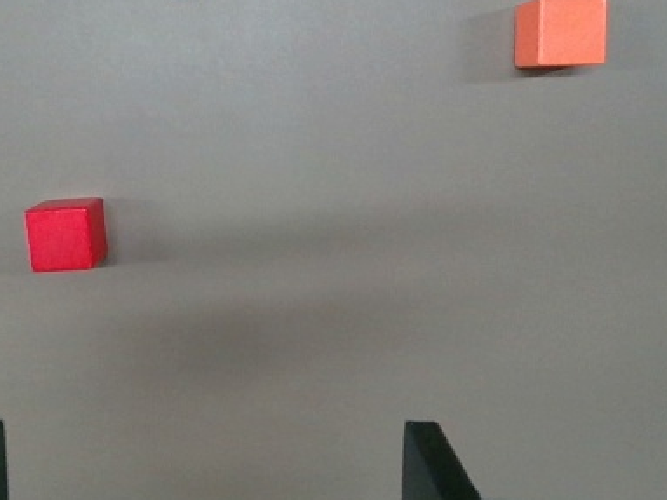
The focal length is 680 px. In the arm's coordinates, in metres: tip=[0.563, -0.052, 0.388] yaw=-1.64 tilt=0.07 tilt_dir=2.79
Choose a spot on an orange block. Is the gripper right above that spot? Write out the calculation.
Orange block: at (559, 30)
Going straight down, the gripper lands at: (246, 184)
Gap right in the picture ~ 0.230 m
Gap up in the picture ~ 0.117 m
Picture right, in the arm's axes = (cos(yaw), sin(yaw)) = (cos(-1.64), sin(-1.64)) = (-0.069, -0.998)
Picture up, in the arm's axes = (-sin(yaw), cos(yaw)) = (0.998, -0.069)
Move = gap right * picture right + gap up * picture up = 0.230 * (-0.069, -0.998) + 0.117 * (0.998, -0.069) = (0.101, -0.238) m
Goal = tip + move = (0.563, -0.052) + (0.101, -0.238) = (0.664, -0.290) m
Distance to move = sqrt(0.101**2 + (-0.238)**2) = 0.259 m
Lined up (within 0.02 m)? 0.259 >= 0.02, so no
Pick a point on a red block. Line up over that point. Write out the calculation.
Red block: at (67, 239)
Going straight down, the gripper lands at: (246, 184)
Gap right in the picture ~ -0.134 m
Gap up in the picture ~ -0.031 m
Picture right, in the arm's axes = (cos(yaw), sin(yaw)) = (cos(-1.64), sin(-1.64)) = (-0.069, -0.998)
Picture up, in the arm's axes = (-sin(yaw), cos(yaw)) = (0.998, -0.069)
Move = gap right * picture right + gap up * picture up = -0.134 * (-0.069, -0.998) + (-0.031) * (0.998, -0.069) = (-0.022, 0.136) m
Goal = tip + move = (0.563, -0.052) + (-0.022, 0.136) = (0.541, 0.084) m
Distance to move = sqrt((-0.022)**2 + 0.136**2) = 0.138 m
Already lined up (within 0.02 m)? 0.138 >= 0.02, so no
